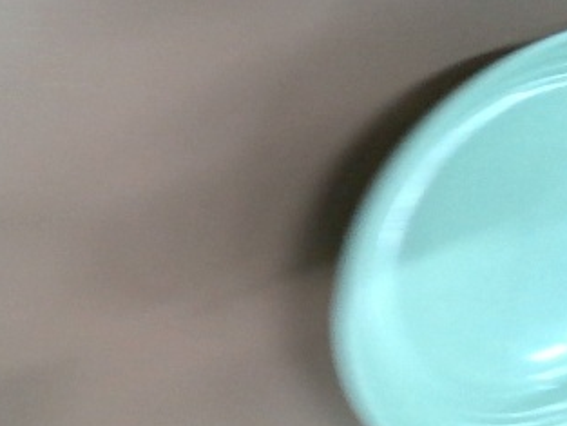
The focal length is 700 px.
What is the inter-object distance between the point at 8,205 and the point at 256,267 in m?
0.094

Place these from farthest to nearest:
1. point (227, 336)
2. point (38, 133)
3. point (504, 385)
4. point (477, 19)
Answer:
point (504, 385), point (227, 336), point (477, 19), point (38, 133)

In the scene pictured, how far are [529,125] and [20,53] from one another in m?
0.181

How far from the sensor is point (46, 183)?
239 millimetres

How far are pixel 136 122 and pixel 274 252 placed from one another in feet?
0.237

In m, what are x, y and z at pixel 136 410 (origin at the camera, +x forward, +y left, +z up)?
(0.281, 0.060, -0.081)

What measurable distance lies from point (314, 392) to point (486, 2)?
16.6 cm

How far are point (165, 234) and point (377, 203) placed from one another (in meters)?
0.077

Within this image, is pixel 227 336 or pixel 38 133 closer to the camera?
pixel 38 133

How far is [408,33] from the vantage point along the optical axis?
24.8 cm

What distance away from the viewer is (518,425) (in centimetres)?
31.9

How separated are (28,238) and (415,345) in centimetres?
16.0

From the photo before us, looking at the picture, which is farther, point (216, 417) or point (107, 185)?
point (216, 417)

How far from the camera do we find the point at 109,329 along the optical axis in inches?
10.42

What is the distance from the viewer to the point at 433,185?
0.265m

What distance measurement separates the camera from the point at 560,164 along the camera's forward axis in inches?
10.88

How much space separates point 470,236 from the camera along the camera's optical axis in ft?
0.915

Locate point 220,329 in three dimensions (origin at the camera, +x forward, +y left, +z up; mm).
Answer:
(275, 25, -46)

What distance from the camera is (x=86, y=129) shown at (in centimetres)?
23.5

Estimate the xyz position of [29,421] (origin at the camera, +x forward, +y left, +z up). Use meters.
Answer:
(0.272, 0.102, -0.084)

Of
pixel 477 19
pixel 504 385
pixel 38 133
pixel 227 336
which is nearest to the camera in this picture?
pixel 38 133

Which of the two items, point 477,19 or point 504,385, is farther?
point 504,385

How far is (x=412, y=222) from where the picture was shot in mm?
269
